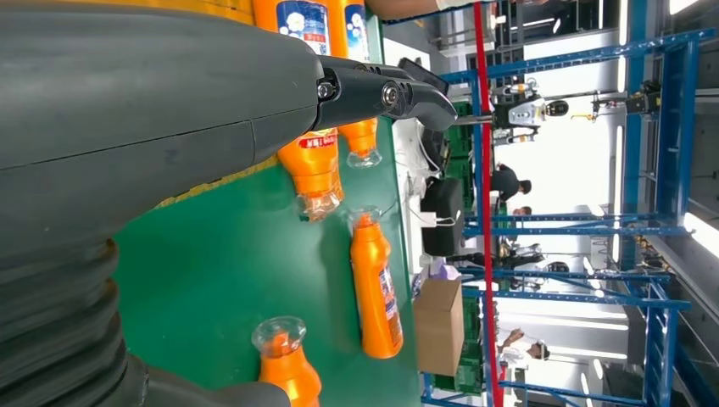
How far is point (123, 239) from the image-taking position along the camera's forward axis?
0.293 meters
